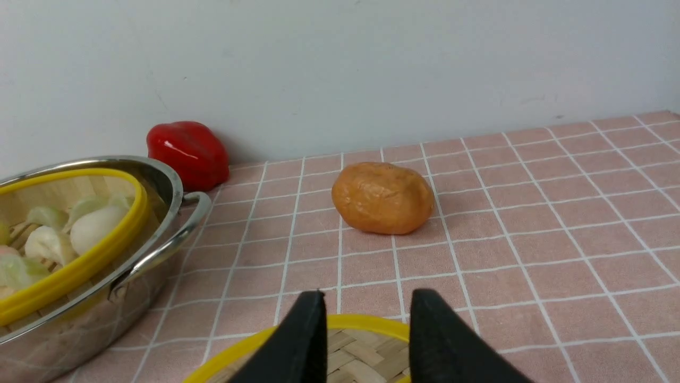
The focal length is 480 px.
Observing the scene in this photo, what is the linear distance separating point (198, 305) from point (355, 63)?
28.4 cm

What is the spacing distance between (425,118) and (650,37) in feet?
0.753

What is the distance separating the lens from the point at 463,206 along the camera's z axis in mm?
423

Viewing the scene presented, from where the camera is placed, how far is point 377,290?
355 mm

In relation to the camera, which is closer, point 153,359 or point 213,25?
point 153,359

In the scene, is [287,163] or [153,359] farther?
[287,163]

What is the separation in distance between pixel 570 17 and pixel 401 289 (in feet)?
1.043

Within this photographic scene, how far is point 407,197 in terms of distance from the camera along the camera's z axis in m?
0.372

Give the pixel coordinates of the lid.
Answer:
(360, 348)

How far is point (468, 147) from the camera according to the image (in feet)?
1.674

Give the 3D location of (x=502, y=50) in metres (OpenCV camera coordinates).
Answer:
(0.153, -0.151, 0.486)

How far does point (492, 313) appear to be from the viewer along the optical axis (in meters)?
0.316

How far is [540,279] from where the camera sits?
1.087 ft

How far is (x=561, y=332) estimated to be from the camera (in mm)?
292

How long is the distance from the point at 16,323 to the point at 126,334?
8.3 cm

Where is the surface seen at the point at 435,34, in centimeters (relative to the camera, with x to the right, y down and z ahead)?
(8.5, -16.5, 48.0)

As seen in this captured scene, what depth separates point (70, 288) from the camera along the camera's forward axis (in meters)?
0.298
